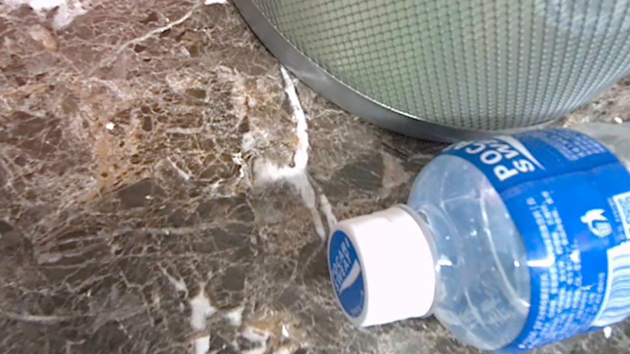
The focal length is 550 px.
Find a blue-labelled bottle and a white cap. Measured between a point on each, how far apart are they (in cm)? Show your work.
Blue-labelled bottle: at (550, 233), depth ~ 15.4 cm
White cap: at (381, 253), depth ~ 15.7 cm
Difference in the image plane ~ 4.7 cm
Depth difference = 15.7 - 15.4 = 0.3 cm
Distance = sqrt(difference in the image plane**2 + depth difference**2) = sqrt(4.7**2 + 0.3**2) = 4.7 cm
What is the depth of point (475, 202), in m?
0.164
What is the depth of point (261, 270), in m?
0.198
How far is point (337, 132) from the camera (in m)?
0.226
